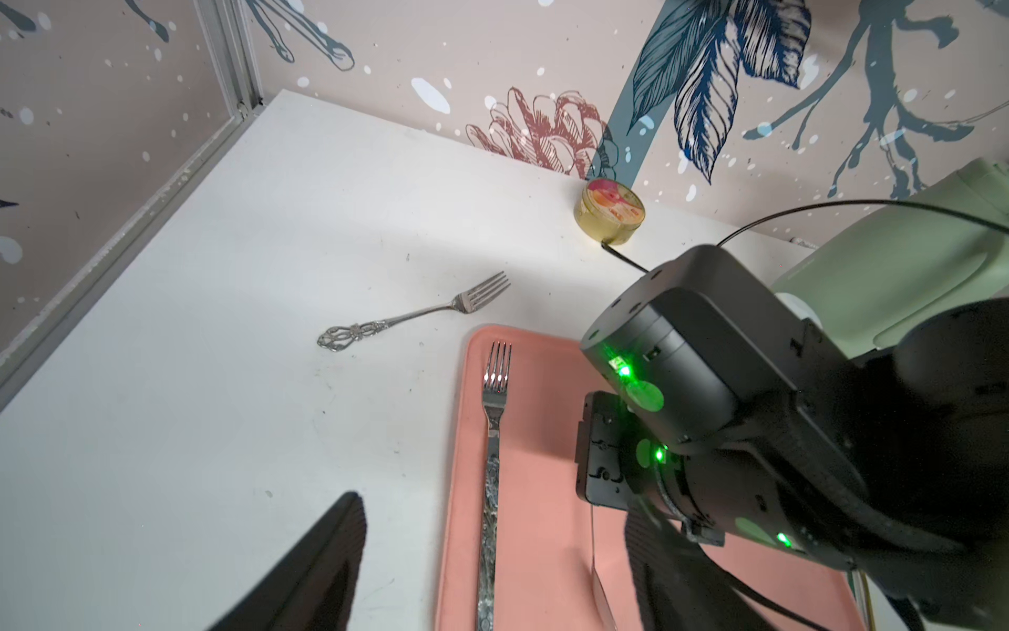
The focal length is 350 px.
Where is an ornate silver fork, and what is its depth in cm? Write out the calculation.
Position in the image: (410, 318)
Edges: (320, 346), (510, 284)
Size in the image = sqrt((510 - 320)^2 + (346 - 284)^2) = 200 px
Real size: about 21.6 cm
Distance from the camera = focal length * real size / size in the image = 350 * 21.6 / 200 = 37.8 cm
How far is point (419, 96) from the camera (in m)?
0.542
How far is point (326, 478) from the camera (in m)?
0.275
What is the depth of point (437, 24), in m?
0.477
